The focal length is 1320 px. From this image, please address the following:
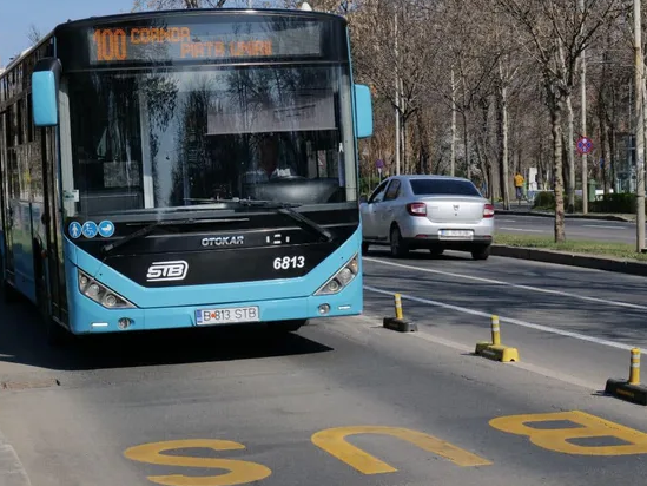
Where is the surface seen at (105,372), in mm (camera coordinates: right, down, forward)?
(-1896, 1123, 11456)

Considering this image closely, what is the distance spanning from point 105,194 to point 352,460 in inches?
172

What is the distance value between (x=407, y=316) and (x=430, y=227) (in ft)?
32.1

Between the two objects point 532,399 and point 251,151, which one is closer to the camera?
point 532,399

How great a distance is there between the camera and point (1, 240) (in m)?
17.8

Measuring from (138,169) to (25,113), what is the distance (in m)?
2.93

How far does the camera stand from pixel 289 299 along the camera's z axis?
11.6 metres

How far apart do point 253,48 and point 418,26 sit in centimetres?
3869

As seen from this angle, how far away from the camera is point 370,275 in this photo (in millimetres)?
22059

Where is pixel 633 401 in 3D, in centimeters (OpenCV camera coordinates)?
(214, 109, 925)

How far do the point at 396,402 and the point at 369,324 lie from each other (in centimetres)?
482

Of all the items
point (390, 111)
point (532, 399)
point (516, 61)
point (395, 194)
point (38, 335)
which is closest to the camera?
point (532, 399)

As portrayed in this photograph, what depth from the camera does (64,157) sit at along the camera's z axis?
1113 cm

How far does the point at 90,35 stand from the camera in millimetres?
11277

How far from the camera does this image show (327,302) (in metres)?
11.8

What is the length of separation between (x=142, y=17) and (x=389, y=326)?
14.3 ft

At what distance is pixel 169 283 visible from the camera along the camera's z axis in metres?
11.2

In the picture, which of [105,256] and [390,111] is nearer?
[105,256]

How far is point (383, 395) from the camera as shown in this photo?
984 cm

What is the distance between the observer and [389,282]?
20568 mm

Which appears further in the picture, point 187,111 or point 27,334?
point 27,334

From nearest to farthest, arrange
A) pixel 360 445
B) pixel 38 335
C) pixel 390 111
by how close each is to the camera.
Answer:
pixel 360 445
pixel 38 335
pixel 390 111

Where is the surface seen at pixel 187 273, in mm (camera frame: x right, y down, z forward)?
(-1158, 257, 11266)
